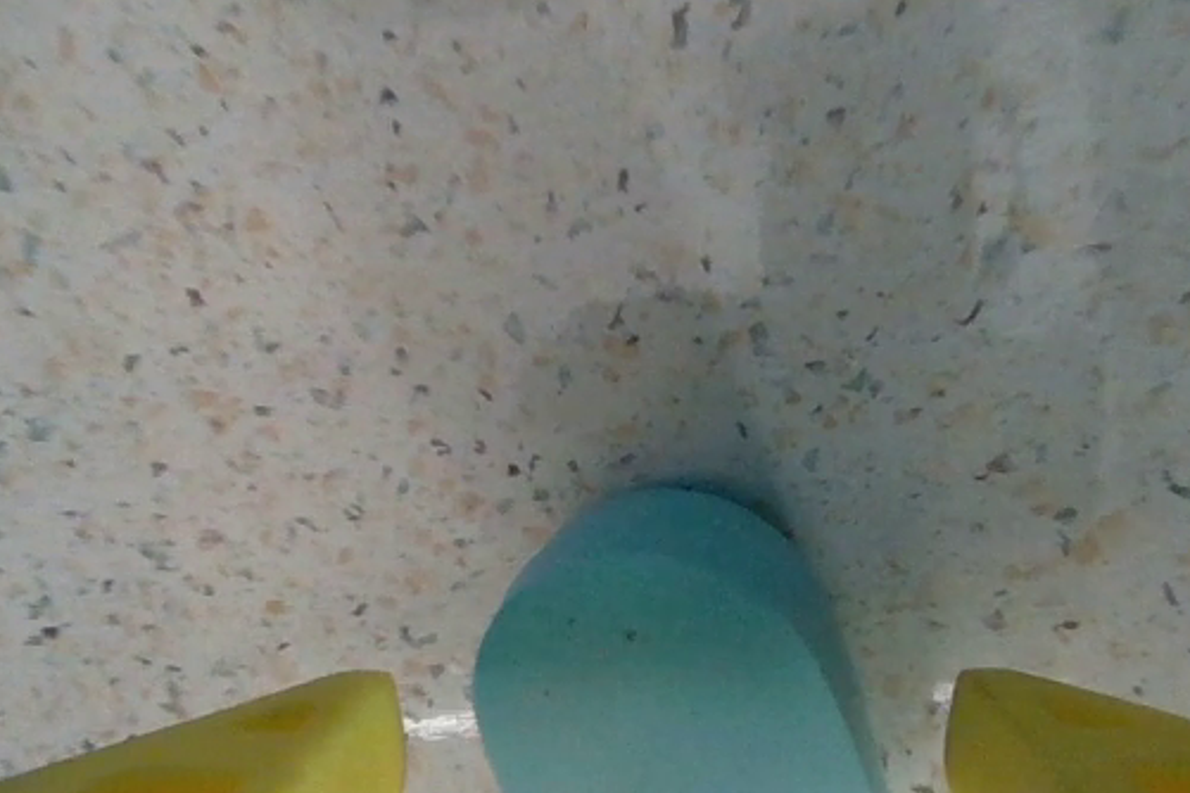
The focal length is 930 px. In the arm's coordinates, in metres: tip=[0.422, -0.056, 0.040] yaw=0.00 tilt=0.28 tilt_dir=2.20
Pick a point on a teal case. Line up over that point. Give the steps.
Teal case: at (680, 746)
Going straight down, the gripper lands at: (673, 718)
Gap right in the image ≈ 0.001 m
Gap up in the image ≈ -0.003 m
Image right, in the arm's axes = (cos(yaw), sin(yaw)) = (cos(0.00), sin(0.00)) = (1.000, 0.000)
Image up, in the arm's axes = (-sin(yaw), cos(yaw)) = (0.000, 1.000)
Move = gap right · image right + gap up · image up = 0.001 · (1.000, 0.000) + (-0.003) · (0.000, 1.000) = (0.001, -0.003) m
New position = tip + move = (0.422, -0.056) + (0.001, -0.003) = (0.423, -0.059) m
Length of the move = √(0.001² + (-0.003)²) = 0.003 m
Lined up before moving (within 0.02 m)? 0.003 < 0.02, so yes
